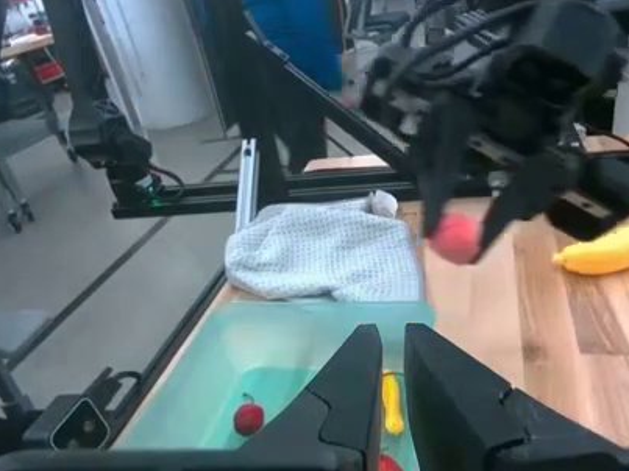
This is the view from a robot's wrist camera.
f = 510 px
Which is farther from the spot the photo was taken from, the spot at pixel [56, 434] or the spot at pixel [275, 92]? Reply in plain English.
Answer:
The spot at pixel [275, 92], I'd say.
Which is farther from the spot the photo was taken from, the spot at pixel [400, 357] or the spot at pixel [52, 167]? Reply in plain English.
Answer:
The spot at pixel [52, 167], I'd say.
Which is farther from the spot the photo was taken from, the spot at pixel [454, 49] or the spot at pixel [211, 206]? Reply in plain English.
Answer:
The spot at pixel [211, 206], I'd say.
distance the spot at pixel [211, 206] and the spot at pixel [275, 92]
Reply in plain English.
Answer:
Around 8.2 inches.
what's the real distance the spot at pixel [241, 356] to the spot at pixel [52, 167]
Reply in plain English.
Answer:
About 176.3 inches, straight-line.
does the spot at pixel [241, 356] exceed 9 inches in distance from the camera
True or false?
Answer:
True.
What is the direct line distance between the spot at pixel [56, 434] and the spot at pixel [454, 49]? Reply in plain English.
Answer:
Just about 14.6 inches.
